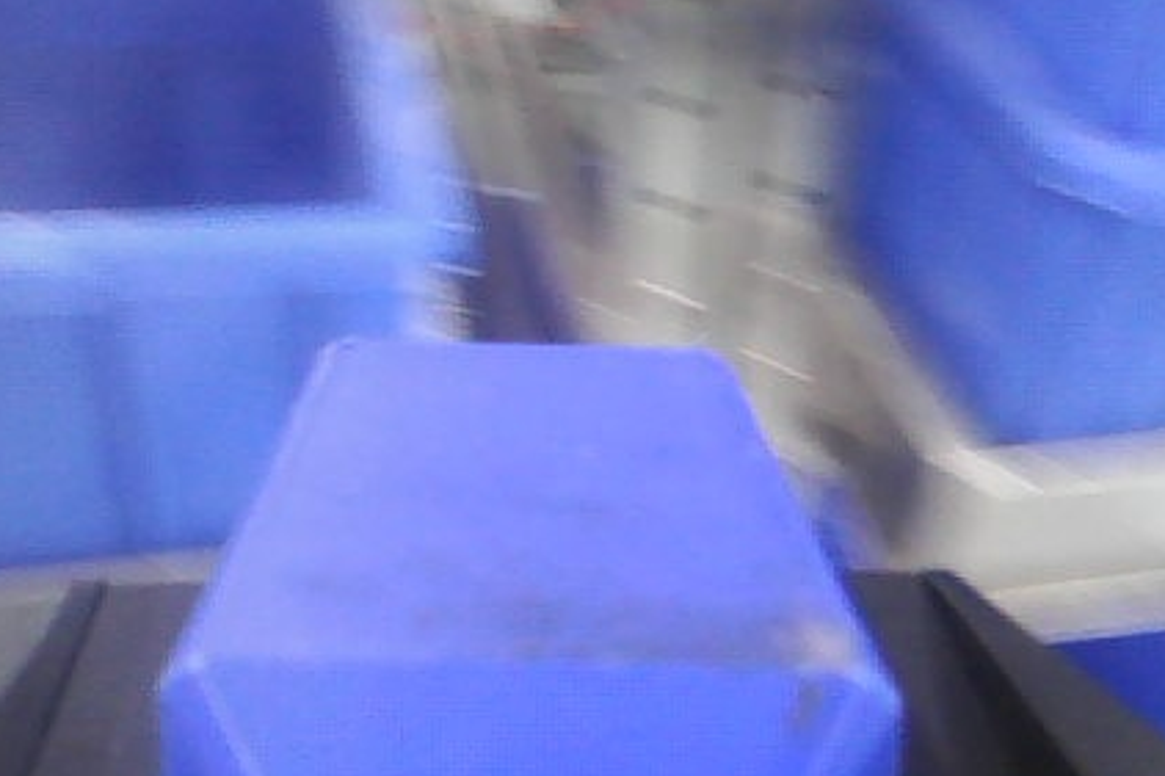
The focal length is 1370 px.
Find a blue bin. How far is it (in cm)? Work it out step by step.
Location: (528, 702)
Opposite edges: (167, 673), (884, 673)
Size in the image = 884 - 167 = 717 px
Real size ≈ 4.0 cm
Distance from the camera = focal length * real size / size in the image = 1370 * 4.0 / 717 = 7.6 cm
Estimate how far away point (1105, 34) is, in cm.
50.3
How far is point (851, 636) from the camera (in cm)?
7.9
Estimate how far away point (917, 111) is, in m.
0.612
